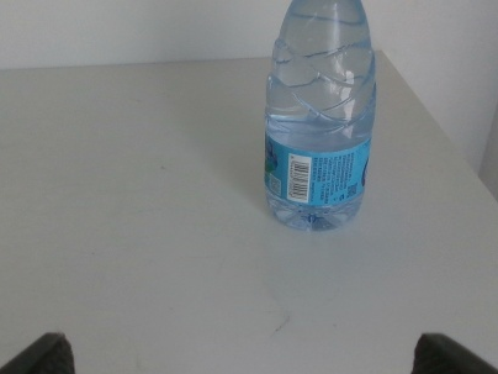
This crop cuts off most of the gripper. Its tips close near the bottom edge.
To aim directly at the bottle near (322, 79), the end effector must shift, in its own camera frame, up.
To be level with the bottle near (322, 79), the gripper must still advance 216 millimeters.
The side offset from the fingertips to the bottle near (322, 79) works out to 52 millimeters to the right.
